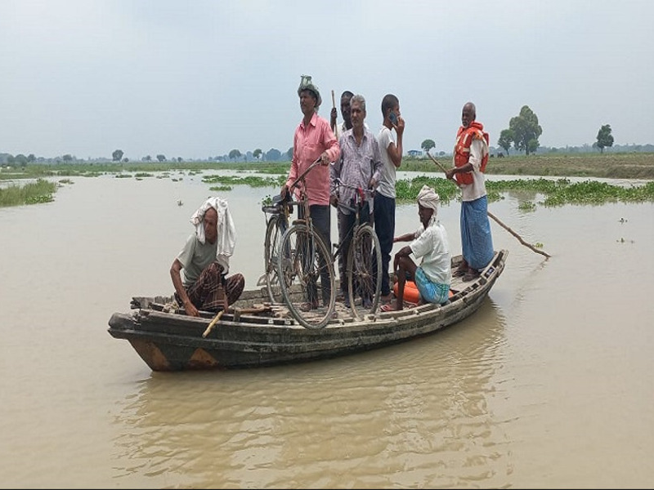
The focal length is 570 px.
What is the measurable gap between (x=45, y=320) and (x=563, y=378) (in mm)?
5910

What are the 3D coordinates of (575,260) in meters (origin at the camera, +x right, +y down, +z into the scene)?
(4.15, 0.25, 9.62)

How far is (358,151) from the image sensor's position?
5.86 metres

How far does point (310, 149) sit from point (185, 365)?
234cm

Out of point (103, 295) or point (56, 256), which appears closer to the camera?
point (103, 295)

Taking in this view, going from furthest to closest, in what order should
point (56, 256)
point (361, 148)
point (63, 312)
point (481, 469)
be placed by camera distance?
point (56, 256), point (63, 312), point (361, 148), point (481, 469)

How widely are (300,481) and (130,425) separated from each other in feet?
4.92

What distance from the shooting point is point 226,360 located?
15.9ft

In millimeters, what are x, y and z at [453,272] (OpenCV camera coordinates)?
(1676, 363, 7626)

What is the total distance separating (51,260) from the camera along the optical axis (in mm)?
11220

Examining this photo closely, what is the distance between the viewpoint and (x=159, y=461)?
3.58m

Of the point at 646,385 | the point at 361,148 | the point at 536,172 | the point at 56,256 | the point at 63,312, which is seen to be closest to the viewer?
the point at 646,385

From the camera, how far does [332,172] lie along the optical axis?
243 inches

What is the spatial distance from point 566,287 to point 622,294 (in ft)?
2.92

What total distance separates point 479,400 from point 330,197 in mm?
2554

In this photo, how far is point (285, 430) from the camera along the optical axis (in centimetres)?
394

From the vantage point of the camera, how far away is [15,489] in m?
3.31

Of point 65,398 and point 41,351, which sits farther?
point 41,351

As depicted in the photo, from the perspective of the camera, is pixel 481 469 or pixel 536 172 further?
pixel 536 172

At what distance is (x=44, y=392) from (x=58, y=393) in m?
0.13

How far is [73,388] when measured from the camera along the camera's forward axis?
4866 mm

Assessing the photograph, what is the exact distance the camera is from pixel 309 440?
12.4 feet

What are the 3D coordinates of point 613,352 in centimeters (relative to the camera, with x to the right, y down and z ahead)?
(252, 94, 508)
